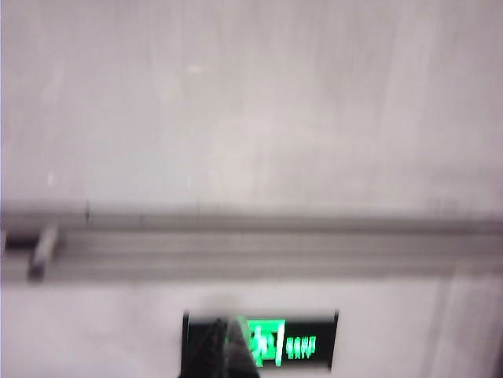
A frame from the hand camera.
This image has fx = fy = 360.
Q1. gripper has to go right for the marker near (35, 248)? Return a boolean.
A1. false

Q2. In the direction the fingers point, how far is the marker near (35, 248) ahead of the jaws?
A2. about 24.9 cm

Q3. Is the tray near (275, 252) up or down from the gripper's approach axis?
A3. down

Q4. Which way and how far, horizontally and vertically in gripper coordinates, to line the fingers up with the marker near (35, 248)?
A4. left by 25.0 cm, then down by 19.4 cm

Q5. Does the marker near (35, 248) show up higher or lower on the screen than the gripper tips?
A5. higher

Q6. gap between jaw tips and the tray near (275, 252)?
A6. about 35.8 cm

